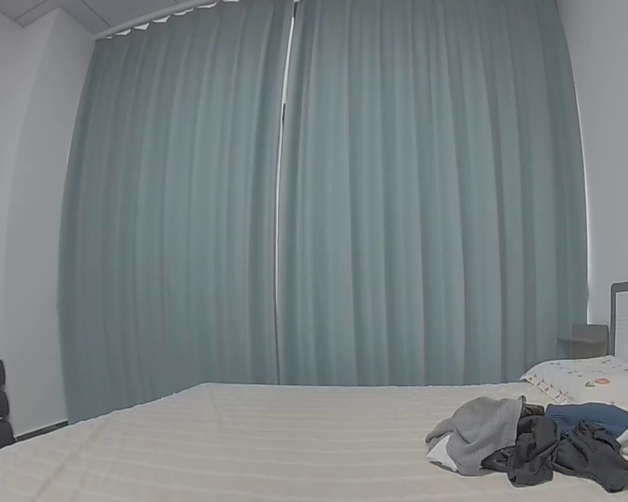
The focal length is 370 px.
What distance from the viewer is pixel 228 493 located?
1.907 ft

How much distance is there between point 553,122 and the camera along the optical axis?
6.079ft

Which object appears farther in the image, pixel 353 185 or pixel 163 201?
pixel 163 201

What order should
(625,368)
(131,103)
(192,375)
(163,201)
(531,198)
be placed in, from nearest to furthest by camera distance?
(625,368), (531,198), (192,375), (163,201), (131,103)

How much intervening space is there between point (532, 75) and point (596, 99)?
44.6 centimetres

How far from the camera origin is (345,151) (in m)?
2.091

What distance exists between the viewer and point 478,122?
195.3 centimetres

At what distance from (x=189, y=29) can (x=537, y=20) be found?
2296 mm

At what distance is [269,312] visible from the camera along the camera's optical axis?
203.3 centimetres

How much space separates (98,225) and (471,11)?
272.2 cm

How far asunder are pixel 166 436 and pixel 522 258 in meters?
1.792

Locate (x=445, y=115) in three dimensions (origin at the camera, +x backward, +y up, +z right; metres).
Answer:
(-2.004, 0.786, 0.693)

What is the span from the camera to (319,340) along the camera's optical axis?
6.371ft

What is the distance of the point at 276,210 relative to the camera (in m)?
2.128

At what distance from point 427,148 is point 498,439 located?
1.699 metres

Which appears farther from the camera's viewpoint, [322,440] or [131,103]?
[131,103]

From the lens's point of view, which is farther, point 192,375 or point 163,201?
point 163,201

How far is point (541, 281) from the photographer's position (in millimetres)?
1729

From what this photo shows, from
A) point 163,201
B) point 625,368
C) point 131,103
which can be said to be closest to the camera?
point 625,368

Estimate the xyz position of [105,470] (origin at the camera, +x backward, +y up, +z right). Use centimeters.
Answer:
(-68.8, -43.4, -47.9)

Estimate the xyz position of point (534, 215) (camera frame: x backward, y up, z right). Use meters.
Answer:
(-1.795, 0.237, 1.154)

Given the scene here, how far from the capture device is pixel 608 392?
802 mm

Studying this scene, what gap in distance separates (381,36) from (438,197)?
1.102m
